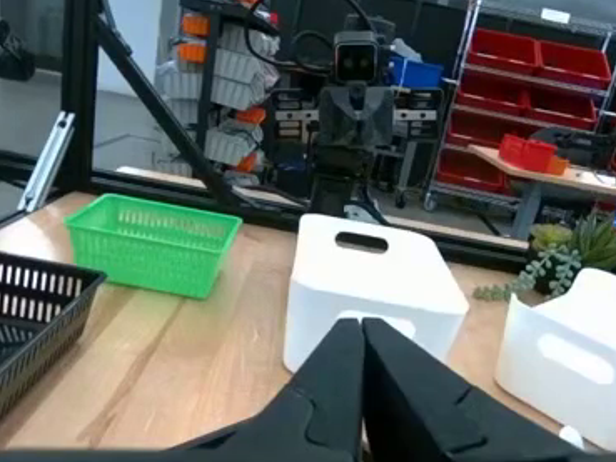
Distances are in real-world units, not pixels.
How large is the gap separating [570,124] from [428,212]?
1146 mm

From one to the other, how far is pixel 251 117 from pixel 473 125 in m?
1.839

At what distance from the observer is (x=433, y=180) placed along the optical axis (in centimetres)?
415.6

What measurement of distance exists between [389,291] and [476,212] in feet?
13.144

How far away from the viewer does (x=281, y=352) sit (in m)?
0.441

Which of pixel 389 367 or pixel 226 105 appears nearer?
pixel 389 367

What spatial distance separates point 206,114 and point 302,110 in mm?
2129

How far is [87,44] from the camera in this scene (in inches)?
27.15

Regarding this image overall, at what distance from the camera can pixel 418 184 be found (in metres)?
4.209

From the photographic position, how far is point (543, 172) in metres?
2.362

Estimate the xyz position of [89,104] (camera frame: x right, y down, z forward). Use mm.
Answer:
(-290, -168, 716)

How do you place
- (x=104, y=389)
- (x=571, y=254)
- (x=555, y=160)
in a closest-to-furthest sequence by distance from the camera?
(x=104, y=389) < (x=571, y=254) < (x=555, y=160)

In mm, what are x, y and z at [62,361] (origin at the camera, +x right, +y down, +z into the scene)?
(-173, 92, 376)

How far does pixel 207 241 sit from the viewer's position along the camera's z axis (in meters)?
0.579

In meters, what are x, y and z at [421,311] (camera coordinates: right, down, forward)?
(0.081, 0.058, 0.388)

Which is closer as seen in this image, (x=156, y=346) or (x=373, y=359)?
(x=373, y=359)

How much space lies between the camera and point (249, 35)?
102.49 inches

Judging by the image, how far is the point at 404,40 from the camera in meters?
4.023

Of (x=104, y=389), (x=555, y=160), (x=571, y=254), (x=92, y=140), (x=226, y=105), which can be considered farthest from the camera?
(x=226, y=105)

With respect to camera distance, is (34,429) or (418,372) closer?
(418,372)

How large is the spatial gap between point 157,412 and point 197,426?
2.8 centimetres

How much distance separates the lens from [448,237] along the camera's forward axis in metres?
0.785

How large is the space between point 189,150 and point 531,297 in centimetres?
47.2
